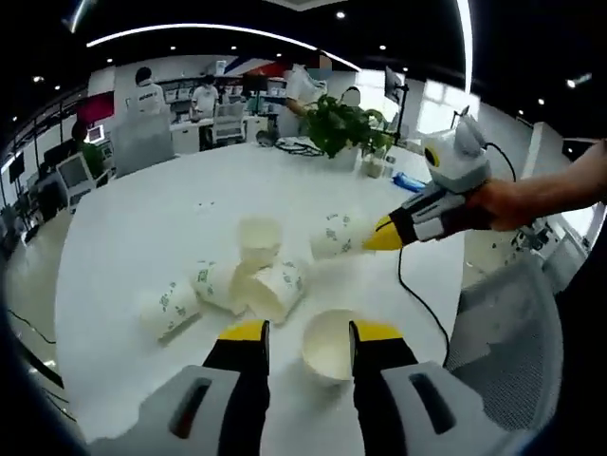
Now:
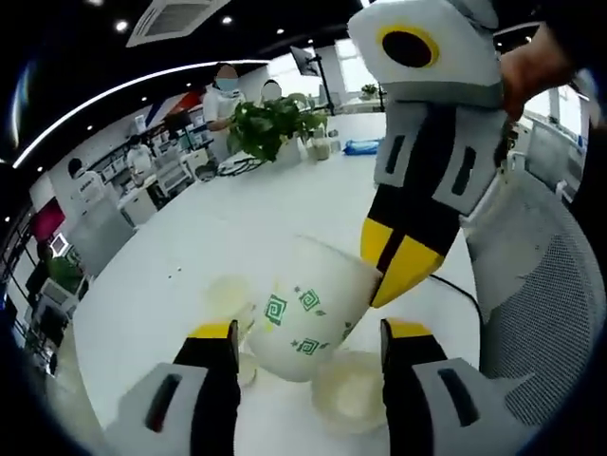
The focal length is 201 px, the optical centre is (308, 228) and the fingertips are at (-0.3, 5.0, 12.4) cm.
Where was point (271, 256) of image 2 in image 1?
[299, 228]
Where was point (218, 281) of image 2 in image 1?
[248, 221]
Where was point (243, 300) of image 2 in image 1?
[271, 241]
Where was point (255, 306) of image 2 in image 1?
[278, 253]
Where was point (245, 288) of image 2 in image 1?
[275, 233]
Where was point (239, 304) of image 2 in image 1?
[266, 243]
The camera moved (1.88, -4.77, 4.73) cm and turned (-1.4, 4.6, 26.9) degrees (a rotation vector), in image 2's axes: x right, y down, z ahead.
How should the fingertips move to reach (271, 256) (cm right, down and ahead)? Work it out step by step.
Same point in image 1: (299, 228)
Lens distortion: small
Corrected for the turn = (299, 228) rotated by (1.4, -4.6, -26.9) degrees = (283, 231)
Shift in y = 231 - 256 = -25 px
Pixels from centre = 231 - 228 = 3 px
Depth = (focal length * move down - pixels from centre * move ahead) / shift = (201 * (-4.77) - 3 * 4.73) / (-25) = (-958.77 - 14.19) / (-25) = -972.96 / (-25) = 38.9 cm
Right of the camera ~ -7.2 cm
Down from the camera ~ 5.7 cm
Offset = (right, down, depth) - fingertips = (-7.2, 5.7, 38.9) - (-0.3, 5.0, 12.4) = (-6.9, 0.7, 26.5) cm
Would closing now pinch that exact spot? no
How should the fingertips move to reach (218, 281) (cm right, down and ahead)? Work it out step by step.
Same point in image 1: (248, 221)
Lens distortion: too large to triangulate
Depth by eye ~ 24.6 cm
Right of the camera ~ -12.2 cm
Down from the camera ~ 7.2 cm
Offset = (right, down, depth) - fingertips = (-12.2, 7.2, 24.6) - (-0.3, 5.0, 12.4) = (-11.9, 2.2, 12.2) cm
Would closing now pinch that exact spot? no
